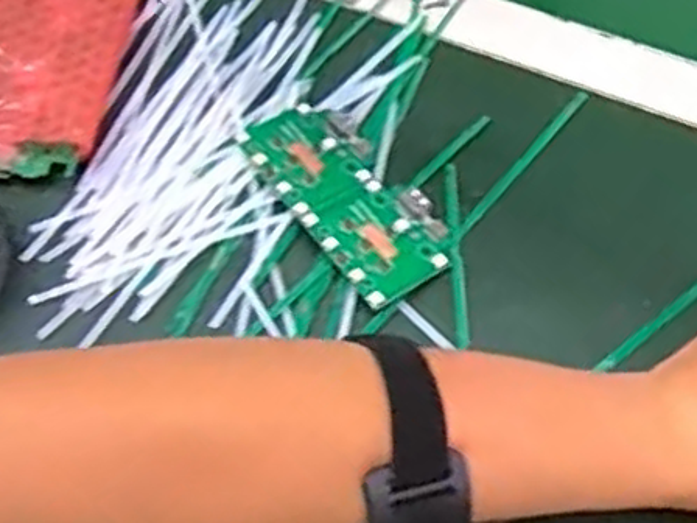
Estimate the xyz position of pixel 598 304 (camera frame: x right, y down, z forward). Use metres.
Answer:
(0.115, 0.020, 0.445)

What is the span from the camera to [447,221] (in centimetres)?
46.0

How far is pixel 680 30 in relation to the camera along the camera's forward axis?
3.086 ft

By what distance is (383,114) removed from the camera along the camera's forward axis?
49.7 cm

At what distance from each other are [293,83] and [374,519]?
0.27 meters

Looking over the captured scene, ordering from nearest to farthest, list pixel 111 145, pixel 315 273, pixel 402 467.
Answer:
pixel 402 467 < pixel 315 273 < pixel 111 145

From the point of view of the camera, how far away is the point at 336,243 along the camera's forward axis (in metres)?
0.45

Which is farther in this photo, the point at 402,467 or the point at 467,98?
the point at 467,98

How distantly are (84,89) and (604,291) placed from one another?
28.0 centimetres

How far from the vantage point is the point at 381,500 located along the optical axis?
308 mm

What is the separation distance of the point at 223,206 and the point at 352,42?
4.77 inches

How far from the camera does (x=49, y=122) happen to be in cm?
49.6

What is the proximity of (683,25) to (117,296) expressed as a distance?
694 mm

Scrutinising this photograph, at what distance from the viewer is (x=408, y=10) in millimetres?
537

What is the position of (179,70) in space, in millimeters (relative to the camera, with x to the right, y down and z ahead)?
(-90, -102, 525)

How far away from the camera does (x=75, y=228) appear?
47.8 cm

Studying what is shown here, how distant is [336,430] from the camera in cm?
29.7

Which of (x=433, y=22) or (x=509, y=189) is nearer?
(x=509, y=189)

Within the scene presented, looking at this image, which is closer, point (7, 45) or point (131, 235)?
point (131, 235)

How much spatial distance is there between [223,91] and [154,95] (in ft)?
0.12

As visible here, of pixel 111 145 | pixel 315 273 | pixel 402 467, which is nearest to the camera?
pixel 402 467

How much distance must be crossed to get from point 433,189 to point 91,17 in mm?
210

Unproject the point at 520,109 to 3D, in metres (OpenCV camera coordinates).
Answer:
(0.087, -0.077, 0.493)
